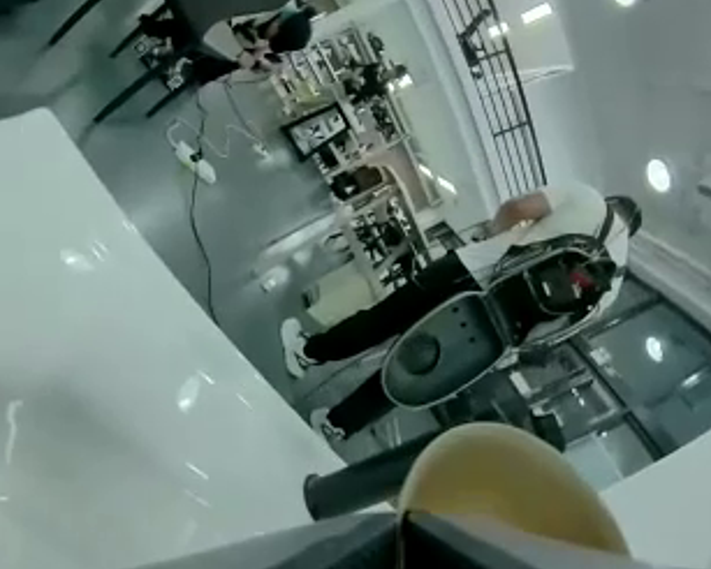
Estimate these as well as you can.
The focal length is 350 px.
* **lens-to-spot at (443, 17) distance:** 3.8 m
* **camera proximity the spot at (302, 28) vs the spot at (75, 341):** the spot at (75, 341)
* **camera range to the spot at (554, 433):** 1.7 m
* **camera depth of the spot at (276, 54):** 1.6 m
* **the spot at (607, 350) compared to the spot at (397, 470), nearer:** the spot at (397, 470)
